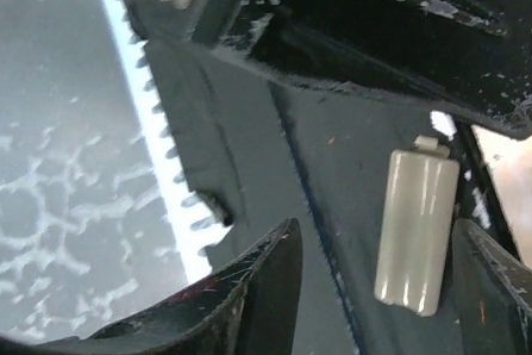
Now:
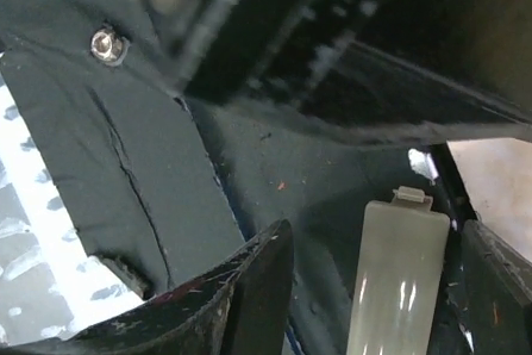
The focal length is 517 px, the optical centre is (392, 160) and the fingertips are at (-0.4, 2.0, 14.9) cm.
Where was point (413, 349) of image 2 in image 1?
[429, 284]
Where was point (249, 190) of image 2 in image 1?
[307, 142]
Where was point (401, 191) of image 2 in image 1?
[419, 140]
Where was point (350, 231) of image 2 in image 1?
[380, 174]
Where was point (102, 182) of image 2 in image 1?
[203, 135]
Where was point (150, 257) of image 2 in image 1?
[231, 194]
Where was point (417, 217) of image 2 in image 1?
[433, 163]
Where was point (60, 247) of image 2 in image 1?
[171, 186]
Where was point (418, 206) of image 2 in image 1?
[434, 154]
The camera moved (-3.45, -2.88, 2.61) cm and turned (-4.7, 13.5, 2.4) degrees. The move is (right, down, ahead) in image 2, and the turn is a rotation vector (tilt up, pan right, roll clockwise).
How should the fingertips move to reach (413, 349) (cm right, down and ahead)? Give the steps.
In image 1: (429, 284)
Lens distortion: small
Corrected for the turn = (429, 284) rotated by (4.7, -13.5, -2.4) degrees = (311, 242)
Parallax in y = 242 - 349 = -107 px
Pixels from centre = 242 - 160 = 82 px
Depth = (focal length * move down - pixels from centre * move ahead) / parallax = (517 * (-2.88) - 82 * 2.61) / (-107) = (-1488.96 - 214.02) / (-107) = -1702.98 / (-107) = 15.9 cm
Right of the camera = (x - centre x) * depth / focal length = (413 - 392) * 15.9 / 517 = 0.6 cm
Down from the camera = (y - centre y) * depth / focal length = (349 - 160) * 15.9 / 517 = 5.8 cm
From the fingertips = (right, down, depth) - fingertips = (0.6, 5.8, 15.9) - (-0.4, 2.0, 14.9) = (1.0, 3.8, 1.0) cm
Between the fingers? no
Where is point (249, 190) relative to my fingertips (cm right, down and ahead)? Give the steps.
In image 1: (307, 142)
Lens distortion: small
Corrected for the turn = (307, 142) rotated by (4.7, -13.5, -2.4) degrees = (172, 103)
Parallax in y = 103 - 190 = -87 px
Pixels from centre = 103 - 160 = -57 px
Depth = (focal length * move down - pixels from centre * move ahead) / parallax = (517 * (-2.88) - (-57) * 2.61) / (-87) = (-1488.96 - (-148.77)) / (-87) = -1340.19 / (-87) = 15.4 cm
Right of the camera = (x - centre x) * depth / focal length = (249 - 392) * 15.4 / 517 = -4.3 cm
Down from the camera = (y - centre y) * depth / focal length = (190 - 160) * 15.4 / 517 = 0.9 cm
From the fingertips = (right, down, depth) - fingertips = (-4.3, 0.9, 15.4) - (-0.4, 2.0, 14.9) = (-3.9, -1.1, 0.5) cm
Between the fingers? maybe
